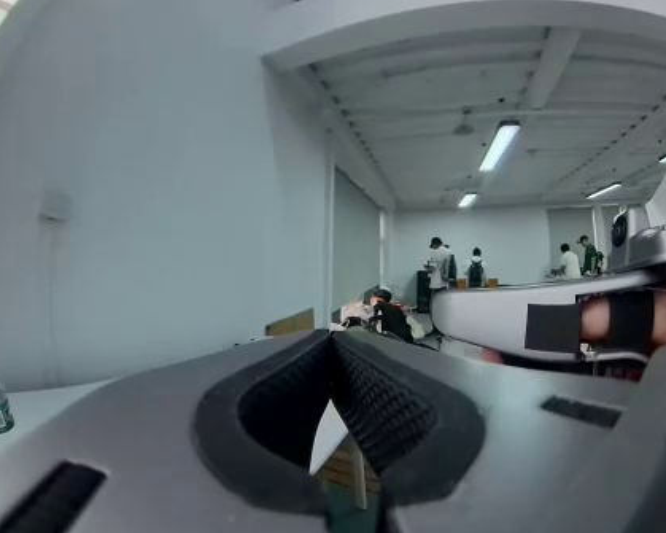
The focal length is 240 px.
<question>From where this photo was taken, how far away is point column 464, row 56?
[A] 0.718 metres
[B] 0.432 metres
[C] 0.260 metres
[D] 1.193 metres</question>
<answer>D</answer>
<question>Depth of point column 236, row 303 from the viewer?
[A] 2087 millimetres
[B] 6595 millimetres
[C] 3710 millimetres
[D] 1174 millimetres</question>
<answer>D</answer>
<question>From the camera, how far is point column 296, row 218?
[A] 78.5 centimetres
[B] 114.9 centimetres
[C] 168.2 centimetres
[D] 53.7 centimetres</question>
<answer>C</answer>
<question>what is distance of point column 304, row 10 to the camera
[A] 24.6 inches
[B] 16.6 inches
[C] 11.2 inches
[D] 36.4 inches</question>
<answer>D</answer>
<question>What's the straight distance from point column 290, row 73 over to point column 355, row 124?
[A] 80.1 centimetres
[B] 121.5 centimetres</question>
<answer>B</answer>
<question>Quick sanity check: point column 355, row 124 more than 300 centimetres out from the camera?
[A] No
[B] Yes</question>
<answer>A</answer>
